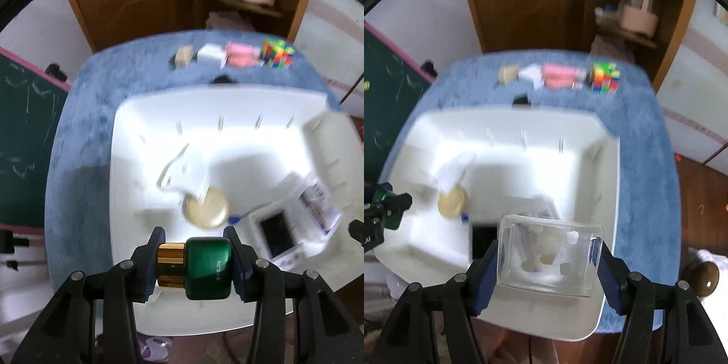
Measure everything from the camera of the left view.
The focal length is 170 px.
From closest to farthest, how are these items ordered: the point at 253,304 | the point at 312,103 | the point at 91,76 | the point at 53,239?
the point at 253,304
the point at 312,103
the point at 53,239
the point at 91,76

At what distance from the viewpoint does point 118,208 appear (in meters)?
0.155

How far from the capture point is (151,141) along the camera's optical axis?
0.248 m

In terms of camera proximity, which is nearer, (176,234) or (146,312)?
(146,312)

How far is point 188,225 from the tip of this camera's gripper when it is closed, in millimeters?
85

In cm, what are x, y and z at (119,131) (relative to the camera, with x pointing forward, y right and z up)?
(17.3, -6.8, 5.5)

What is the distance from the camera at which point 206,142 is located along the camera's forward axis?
0.243m

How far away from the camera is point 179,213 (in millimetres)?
218

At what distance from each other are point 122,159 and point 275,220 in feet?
0.615

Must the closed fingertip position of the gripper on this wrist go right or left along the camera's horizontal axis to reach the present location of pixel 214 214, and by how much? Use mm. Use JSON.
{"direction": "right", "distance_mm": 30}

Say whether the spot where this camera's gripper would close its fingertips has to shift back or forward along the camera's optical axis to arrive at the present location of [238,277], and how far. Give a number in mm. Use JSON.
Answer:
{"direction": "back", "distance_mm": 60}

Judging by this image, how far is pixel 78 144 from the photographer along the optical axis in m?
0.271

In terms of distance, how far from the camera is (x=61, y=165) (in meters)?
0.264

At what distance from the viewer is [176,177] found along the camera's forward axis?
20.6 centimetres

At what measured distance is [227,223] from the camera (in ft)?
0.675

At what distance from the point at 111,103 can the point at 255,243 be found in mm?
342

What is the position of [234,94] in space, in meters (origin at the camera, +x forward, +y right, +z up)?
(0.178, 0.061, 0.103)

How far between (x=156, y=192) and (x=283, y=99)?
0.692 ft

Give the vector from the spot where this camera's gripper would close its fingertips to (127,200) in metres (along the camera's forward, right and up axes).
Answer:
(0.049, -0.067, 0.020)

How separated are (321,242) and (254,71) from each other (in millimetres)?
343

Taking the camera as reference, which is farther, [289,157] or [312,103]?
[289,157]

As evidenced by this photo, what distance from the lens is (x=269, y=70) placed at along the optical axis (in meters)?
0.288

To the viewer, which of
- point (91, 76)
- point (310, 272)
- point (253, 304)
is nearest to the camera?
point (310, 272)

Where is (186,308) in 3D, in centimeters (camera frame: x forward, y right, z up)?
(15.6, 0.3, -14.1)

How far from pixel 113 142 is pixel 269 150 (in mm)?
210

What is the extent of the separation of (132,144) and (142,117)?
0.037m
